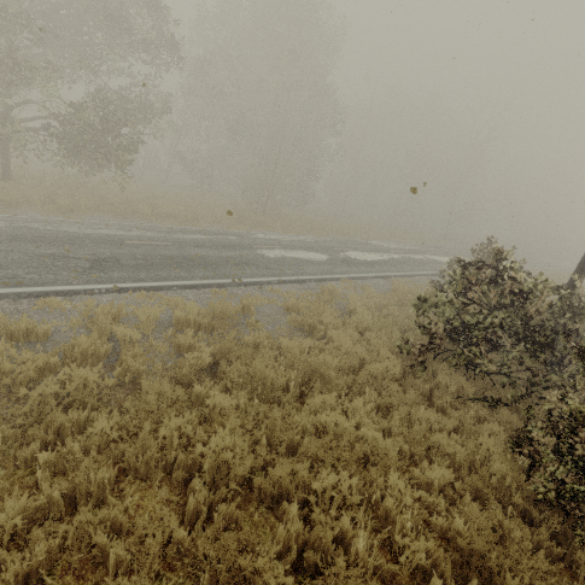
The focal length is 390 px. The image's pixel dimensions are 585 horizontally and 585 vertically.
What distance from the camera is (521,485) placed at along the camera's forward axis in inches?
199

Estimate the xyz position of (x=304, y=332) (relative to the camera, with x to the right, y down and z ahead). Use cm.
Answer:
(32, 91, 926)

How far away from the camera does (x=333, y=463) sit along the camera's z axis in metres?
5.15

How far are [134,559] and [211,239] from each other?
13050mm

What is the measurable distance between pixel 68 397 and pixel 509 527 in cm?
590

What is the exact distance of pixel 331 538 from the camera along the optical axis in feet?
13.2

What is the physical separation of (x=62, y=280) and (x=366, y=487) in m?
7.73

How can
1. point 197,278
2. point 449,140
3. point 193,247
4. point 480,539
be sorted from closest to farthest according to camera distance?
1. point 480,539
2. point 197,278
3. point 193,247
4. point 449,140

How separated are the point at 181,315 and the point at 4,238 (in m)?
6.20

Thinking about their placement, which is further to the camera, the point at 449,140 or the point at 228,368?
the point at 449,140

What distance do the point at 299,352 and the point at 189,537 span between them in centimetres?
400

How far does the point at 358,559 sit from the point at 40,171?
1066 inches

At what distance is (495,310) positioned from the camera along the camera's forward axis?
24.2 feet

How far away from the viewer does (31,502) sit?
407cm

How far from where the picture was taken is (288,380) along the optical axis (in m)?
6.94

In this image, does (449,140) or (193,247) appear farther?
(449,140)

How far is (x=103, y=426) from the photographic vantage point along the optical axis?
16.3 ft

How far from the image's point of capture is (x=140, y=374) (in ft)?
20.9

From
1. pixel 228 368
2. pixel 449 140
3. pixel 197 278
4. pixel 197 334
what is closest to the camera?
pixel 228 368

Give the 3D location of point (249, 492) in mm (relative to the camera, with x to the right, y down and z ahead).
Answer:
(-485, 2336, 4824)

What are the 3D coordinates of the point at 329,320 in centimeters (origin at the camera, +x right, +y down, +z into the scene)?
(94, 64, 944)

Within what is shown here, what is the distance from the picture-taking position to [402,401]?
6559 millimetres
